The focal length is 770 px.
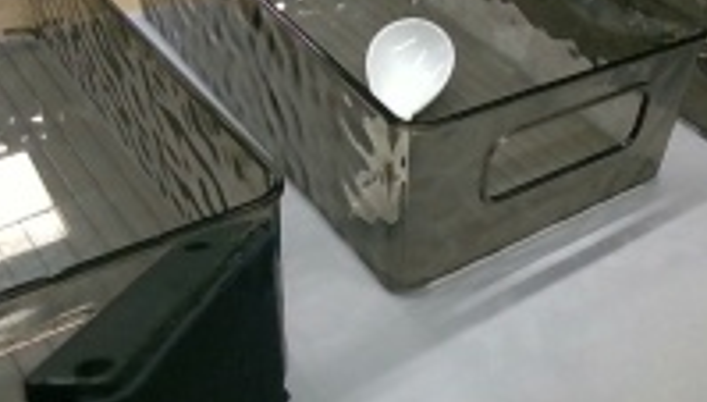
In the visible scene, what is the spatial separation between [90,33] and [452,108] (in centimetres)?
15.9

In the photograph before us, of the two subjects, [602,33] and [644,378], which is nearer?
[644,378]

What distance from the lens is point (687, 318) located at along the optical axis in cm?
27.6

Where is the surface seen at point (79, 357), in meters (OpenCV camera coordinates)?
(-0.023, 0.013, 0.072)

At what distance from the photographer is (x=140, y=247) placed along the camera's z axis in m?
0.197

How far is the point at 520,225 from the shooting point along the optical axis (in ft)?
0.986

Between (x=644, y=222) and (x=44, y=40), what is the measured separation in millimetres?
299

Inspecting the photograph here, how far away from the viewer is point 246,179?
237 millimetres

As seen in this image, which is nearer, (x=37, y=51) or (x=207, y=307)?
(x=207, y=307)

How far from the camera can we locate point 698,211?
325 mm

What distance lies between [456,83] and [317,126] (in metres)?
0.128

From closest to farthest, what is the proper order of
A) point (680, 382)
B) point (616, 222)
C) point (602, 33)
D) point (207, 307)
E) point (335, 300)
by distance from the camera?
point (207, 307) < point (680, 382) < point (335, 300) < point (616, 222) < point (602, 33)

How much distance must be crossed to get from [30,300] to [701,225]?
0.842 feet

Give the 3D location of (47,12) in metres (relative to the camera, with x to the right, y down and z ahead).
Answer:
(-0.133, -0.084, 0.380)

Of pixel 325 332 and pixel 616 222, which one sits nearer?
pixel 325 332

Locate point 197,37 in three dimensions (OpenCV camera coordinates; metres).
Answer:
(-0.070, -0.076, 0.379)

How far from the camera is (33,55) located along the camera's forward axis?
1.330ft

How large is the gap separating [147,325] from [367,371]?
192 mm

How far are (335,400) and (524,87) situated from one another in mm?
210

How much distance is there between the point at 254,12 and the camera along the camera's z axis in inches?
12.14

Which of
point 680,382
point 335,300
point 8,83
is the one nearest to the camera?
point 680,382

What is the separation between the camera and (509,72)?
40.6 cm

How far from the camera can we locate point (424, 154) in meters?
0.246
